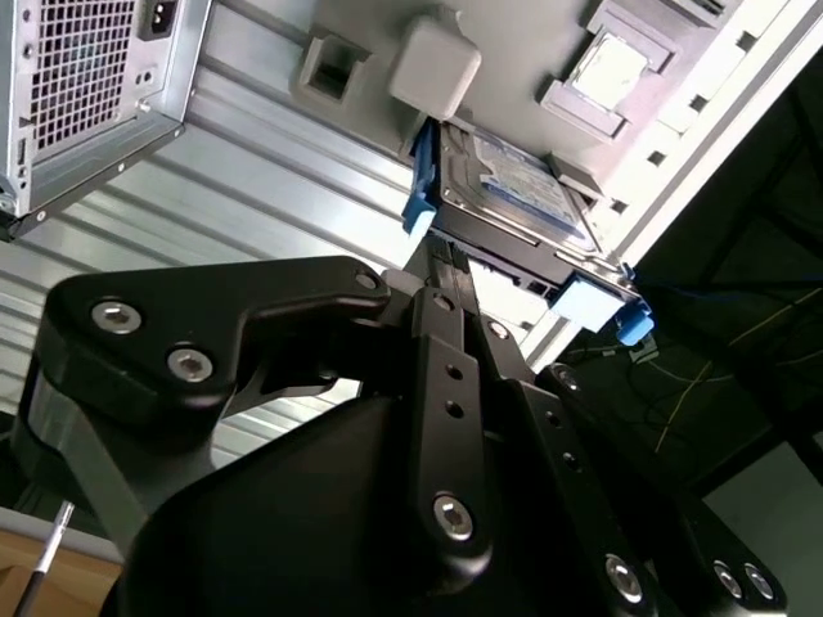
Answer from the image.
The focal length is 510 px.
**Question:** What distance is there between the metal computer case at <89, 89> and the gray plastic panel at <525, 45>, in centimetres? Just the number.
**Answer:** 23.6

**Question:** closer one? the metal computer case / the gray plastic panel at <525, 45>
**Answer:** metal computer case

